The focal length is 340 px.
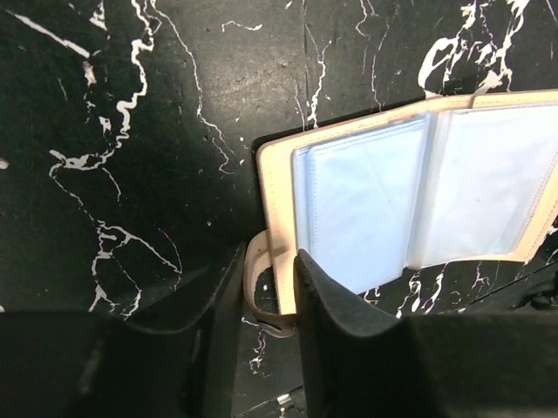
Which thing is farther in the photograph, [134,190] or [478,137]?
[478,137]

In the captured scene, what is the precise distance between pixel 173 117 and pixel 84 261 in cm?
6.5

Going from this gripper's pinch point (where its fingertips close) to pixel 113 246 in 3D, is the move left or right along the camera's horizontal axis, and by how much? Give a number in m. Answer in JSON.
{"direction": "left", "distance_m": 0.058}

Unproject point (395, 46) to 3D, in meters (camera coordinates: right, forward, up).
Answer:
(0.047, 0.131, 0.064)

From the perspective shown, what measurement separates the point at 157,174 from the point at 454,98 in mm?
130

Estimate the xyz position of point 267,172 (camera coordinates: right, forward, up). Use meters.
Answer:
(-0.002, 0.134, 0.015)

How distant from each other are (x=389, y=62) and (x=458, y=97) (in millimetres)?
41

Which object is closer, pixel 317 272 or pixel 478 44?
pixel 317 272

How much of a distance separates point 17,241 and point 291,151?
0.331ft

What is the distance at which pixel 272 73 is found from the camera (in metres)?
0.118

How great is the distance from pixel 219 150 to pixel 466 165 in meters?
0.118

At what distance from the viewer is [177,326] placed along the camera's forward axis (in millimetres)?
67

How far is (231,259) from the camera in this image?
0.415 feet

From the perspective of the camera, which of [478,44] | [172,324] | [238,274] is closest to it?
[172,324]

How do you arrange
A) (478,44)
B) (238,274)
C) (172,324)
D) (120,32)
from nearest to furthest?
1. (172,324)
2. (120,32)
3. (238,274)
4. (478,44)

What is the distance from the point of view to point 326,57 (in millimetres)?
122

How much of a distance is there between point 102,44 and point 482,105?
0.150m

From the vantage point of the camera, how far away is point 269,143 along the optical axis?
13.0 centimetres

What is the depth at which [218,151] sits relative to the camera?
12.5 centimetres

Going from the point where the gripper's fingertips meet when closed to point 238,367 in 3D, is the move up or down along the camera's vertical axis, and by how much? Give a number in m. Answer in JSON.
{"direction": "down", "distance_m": 0.074}

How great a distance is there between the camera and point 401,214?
17.4 cm

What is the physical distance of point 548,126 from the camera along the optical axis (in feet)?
0.510

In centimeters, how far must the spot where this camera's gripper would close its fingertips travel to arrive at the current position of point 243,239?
1.3

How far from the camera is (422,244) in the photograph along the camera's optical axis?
0.622 ft

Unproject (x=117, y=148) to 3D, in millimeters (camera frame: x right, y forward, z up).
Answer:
(-51, 111, 21)

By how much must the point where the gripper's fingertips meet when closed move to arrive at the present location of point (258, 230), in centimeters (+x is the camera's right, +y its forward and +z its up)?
(-0.4, 0.3, 1.0)
